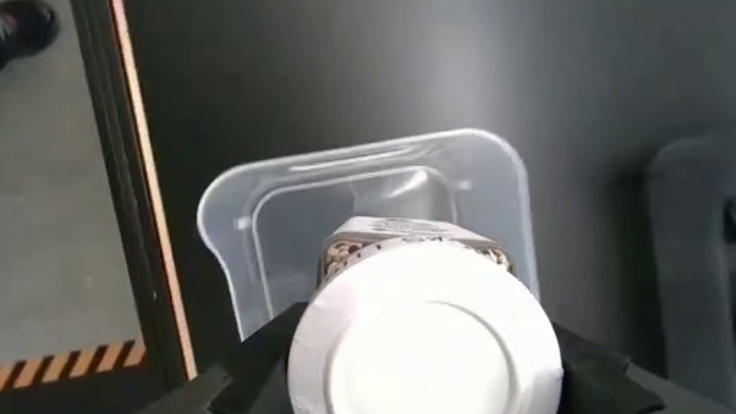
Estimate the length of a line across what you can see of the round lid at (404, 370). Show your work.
Actual span: about 4.7 cm
Endpoints: (289, 387), (557, 349)
Apparent span = sqrt((557 - 289)^2 + (387 - 349)^2) = 271 px
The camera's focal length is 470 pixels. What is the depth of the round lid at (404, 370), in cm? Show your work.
Distance = focal length * actual span / apparent span = 470 * 4.7 / 271 = 8.2 cm
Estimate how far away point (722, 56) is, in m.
0.292
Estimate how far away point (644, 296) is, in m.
0.306
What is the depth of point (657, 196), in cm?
29.9
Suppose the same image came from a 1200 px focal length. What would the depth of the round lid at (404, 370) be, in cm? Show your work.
Distance = focal length * actual span / apparent span = 1200 * 4.7 / 271 = 20.8 cm
